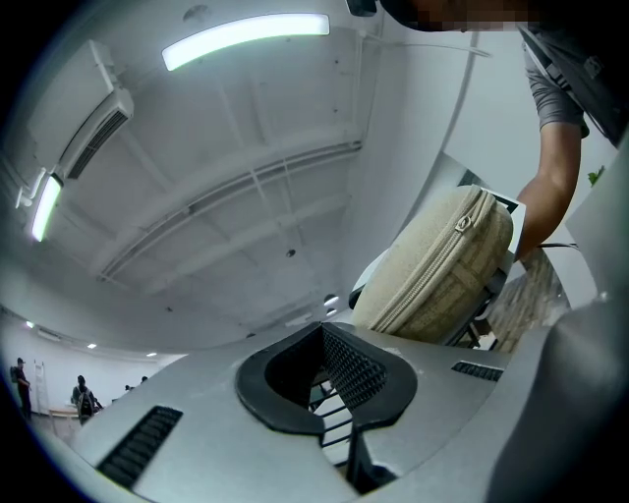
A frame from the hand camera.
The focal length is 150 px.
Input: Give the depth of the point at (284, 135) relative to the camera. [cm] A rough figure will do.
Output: 188 centimeters
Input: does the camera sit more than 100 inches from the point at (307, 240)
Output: Yep
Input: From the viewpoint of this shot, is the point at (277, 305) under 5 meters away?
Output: Nope
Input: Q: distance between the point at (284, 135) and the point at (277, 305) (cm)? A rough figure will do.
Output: 728 centimeters
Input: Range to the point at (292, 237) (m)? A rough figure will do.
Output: 4.01 meters
